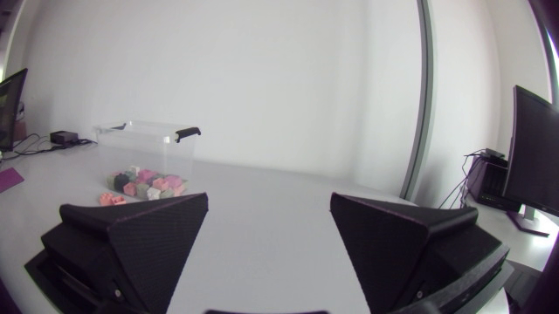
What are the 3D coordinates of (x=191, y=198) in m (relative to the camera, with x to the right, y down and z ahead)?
(-0.035, 0.023, 0.081)

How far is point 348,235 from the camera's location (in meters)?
0.079

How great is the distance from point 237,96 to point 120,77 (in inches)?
24.83

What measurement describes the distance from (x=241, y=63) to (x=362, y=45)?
1.730 feet

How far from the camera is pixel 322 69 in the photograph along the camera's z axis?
74.3 centimetres

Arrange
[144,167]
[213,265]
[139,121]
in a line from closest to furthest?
[213,265], [144,167], [139,121]

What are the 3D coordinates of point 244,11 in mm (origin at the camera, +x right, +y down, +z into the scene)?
(-115, -567, 688)

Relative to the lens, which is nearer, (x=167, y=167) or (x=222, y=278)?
(x=222, y=278)

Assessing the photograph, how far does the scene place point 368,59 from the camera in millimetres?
731

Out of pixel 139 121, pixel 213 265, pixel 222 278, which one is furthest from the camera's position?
pixel 139 121

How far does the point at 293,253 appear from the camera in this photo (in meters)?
0.330

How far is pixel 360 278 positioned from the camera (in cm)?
6.6

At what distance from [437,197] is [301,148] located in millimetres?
932

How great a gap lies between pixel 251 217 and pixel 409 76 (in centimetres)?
91.7

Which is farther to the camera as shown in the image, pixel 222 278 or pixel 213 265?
pixel 213 265

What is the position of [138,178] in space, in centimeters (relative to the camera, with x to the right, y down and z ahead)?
(-32.2, 7.6, 40.0)

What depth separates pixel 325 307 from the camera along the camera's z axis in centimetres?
20.5

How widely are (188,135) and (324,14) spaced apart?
73.2 cm

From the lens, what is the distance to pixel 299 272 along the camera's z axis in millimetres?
280

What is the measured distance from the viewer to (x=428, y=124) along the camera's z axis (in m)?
0.525

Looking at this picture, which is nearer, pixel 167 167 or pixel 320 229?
pixel 167 167

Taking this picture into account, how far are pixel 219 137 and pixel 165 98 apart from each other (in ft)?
0.998

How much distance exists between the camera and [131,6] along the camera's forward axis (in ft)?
2.121
